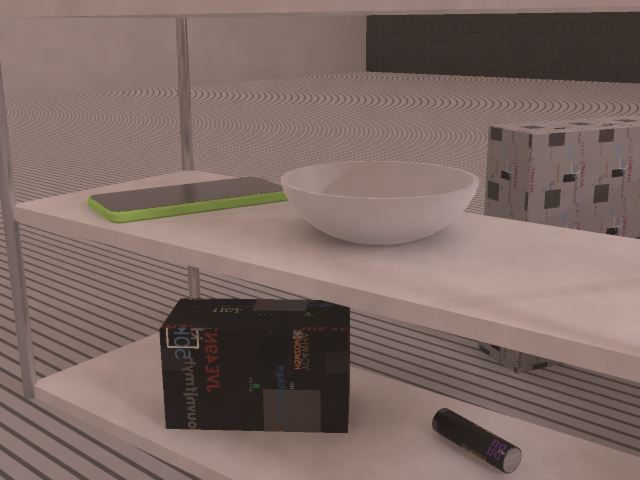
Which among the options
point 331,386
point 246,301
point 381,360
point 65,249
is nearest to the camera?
point 331,386

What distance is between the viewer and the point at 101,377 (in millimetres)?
638

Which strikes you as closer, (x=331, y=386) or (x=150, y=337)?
(x=331, y=386)

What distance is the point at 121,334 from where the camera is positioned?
755 mm

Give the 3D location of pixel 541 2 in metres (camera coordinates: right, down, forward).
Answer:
(0.088, -0.094, 0.309)

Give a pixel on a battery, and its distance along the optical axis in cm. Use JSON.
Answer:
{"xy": [477, 440], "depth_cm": 51.0}

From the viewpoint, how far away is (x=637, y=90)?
132.29 inches

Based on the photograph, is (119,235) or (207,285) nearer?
(119,235)

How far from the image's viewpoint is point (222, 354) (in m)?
0.537

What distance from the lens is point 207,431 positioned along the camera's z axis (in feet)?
1.813

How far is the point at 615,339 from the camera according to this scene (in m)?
0.333

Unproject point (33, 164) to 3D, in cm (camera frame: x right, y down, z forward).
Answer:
(-61.6, -16.2, 167.8)

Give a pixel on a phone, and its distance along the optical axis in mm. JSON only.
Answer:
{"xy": [185, 199], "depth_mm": 566}

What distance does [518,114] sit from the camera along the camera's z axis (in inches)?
99.27

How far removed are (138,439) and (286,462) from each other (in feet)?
0.368

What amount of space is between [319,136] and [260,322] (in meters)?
1.556

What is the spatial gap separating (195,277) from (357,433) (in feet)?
0.881

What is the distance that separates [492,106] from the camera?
9.071 ft

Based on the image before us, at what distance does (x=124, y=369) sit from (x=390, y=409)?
22.8 cm
